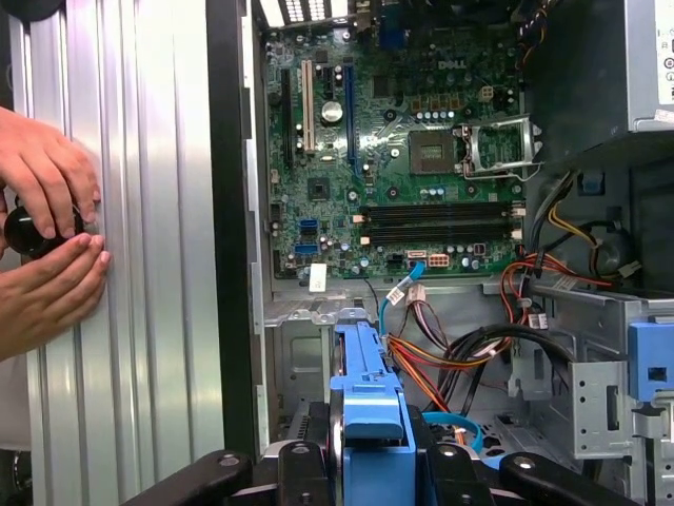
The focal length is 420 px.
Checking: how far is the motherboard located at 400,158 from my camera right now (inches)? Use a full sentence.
Measured from the camera, the motherboard located at 400,158 is 15.8 in away.
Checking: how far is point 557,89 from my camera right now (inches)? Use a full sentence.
Measured from the camera, point 557,89 is 13.4 in away.
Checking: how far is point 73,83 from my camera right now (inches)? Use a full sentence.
Measured from the camera, point 73,83 is 16.9 in away.
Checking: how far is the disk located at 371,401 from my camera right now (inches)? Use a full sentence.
Measured from the camera, the disk located at 371,401 is 4.9 in away.
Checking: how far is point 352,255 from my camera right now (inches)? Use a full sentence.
Measured from the camera, point 352,255 is 15.9 in away.
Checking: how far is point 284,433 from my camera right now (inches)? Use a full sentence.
Measured from the camera, point 284,433 is 14.9 in away.
